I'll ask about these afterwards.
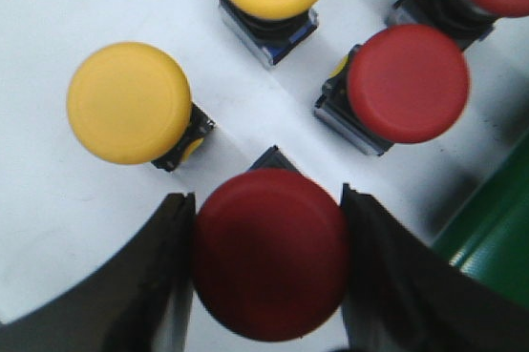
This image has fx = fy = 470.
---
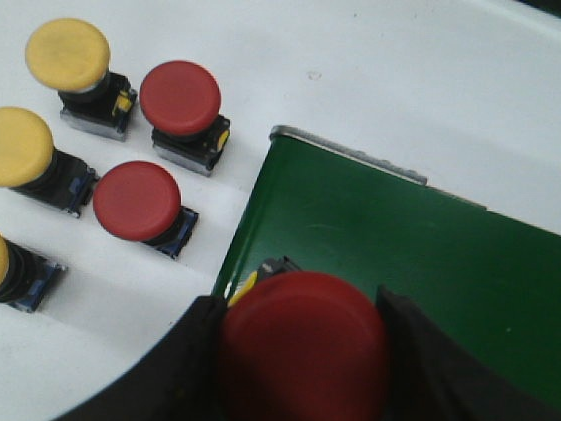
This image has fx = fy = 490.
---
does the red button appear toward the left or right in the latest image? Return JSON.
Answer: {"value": "left"}
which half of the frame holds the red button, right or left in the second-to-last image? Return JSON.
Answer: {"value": "right"}
